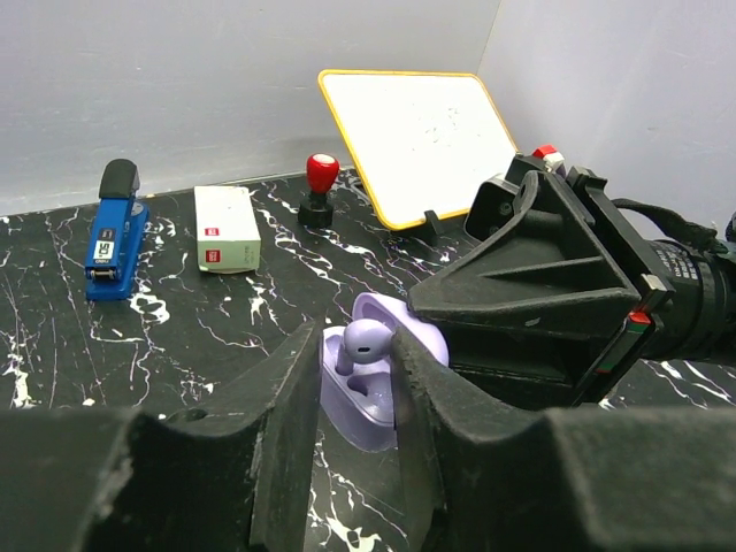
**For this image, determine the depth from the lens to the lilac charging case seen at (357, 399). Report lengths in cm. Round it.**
Approximately 15 centimetres.

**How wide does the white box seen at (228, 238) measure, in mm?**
The white box seen at (228, 238): about 54 millimetres.

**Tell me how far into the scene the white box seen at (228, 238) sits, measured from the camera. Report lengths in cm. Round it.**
Estimated at 40 centimetres.

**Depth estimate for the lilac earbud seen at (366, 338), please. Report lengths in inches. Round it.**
Roughly 6 inches.

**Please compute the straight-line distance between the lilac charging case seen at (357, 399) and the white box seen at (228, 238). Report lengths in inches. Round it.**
I'd say 11 inches.

